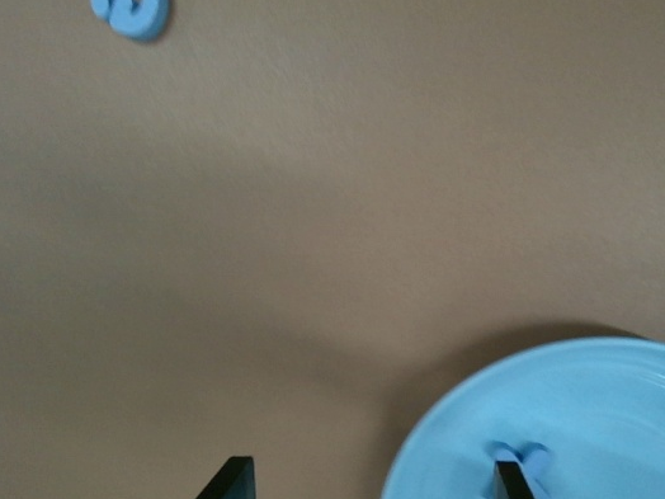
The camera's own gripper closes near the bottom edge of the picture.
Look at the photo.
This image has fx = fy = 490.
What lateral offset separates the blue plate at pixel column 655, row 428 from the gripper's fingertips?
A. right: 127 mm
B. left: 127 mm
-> A.
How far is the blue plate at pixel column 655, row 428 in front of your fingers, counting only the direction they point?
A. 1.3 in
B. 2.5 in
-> B.
